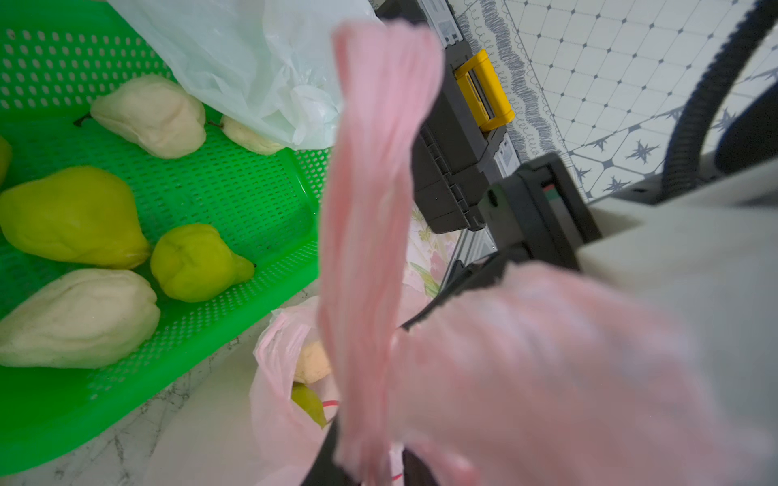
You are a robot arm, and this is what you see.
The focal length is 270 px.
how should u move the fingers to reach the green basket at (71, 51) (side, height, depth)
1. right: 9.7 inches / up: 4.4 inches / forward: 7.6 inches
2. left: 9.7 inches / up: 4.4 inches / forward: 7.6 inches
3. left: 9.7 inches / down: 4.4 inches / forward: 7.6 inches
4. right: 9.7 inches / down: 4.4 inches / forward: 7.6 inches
2
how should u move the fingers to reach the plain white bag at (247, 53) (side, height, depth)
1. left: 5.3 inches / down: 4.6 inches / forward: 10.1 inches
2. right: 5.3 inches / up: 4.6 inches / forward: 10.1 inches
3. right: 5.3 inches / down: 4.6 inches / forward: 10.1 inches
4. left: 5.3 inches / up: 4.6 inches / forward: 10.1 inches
4
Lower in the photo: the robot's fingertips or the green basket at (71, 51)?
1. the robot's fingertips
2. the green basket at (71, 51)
1
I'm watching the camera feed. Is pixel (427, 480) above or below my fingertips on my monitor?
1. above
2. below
2
